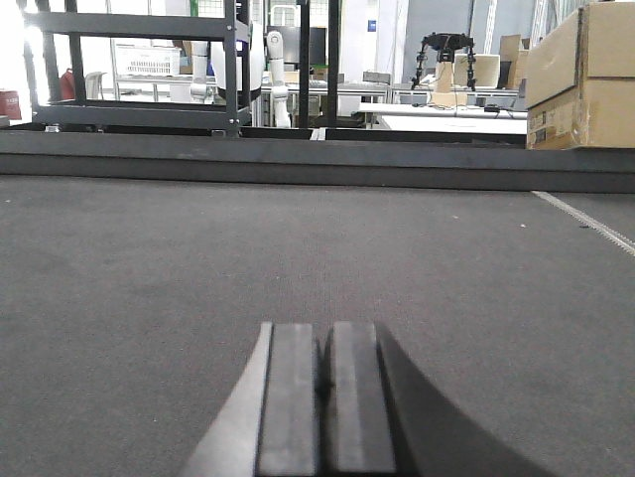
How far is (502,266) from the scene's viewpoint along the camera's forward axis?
23.41 inches

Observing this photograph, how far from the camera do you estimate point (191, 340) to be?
1.389 ft

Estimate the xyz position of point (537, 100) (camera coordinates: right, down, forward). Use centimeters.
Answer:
(46.1, -25.4, 103.6)

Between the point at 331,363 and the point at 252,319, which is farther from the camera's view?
the point at 252,319

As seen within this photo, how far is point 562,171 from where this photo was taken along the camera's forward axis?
3.016ft

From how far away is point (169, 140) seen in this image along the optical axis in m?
0.921

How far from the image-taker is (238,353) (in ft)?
1.332

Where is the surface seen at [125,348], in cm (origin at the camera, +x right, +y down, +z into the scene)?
(-15.9, 10.4, 40.9)

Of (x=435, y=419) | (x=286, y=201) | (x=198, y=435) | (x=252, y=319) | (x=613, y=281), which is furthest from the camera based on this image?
(x=286, y=201)

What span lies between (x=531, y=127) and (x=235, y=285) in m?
0.838

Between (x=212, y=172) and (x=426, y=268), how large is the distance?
504 millimetres

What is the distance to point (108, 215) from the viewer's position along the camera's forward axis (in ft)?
2.424

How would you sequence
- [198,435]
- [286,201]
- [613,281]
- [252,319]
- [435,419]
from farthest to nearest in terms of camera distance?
[286,201], [613,281], [252,319], [198,435], [435,419]

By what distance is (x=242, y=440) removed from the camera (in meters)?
0.078

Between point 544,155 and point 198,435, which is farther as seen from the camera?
point 544,155

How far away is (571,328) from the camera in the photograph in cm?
46.1

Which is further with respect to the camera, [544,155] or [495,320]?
[544,155]

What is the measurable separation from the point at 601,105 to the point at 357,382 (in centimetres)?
95.9

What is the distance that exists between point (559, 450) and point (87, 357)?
34.9 cm

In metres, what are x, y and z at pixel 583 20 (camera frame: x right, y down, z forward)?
(0.469, -0.355, 0.870)

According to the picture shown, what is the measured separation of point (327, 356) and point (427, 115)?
2610 millimetres

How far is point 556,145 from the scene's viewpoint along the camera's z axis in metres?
0.970

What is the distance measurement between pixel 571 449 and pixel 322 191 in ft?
2.082
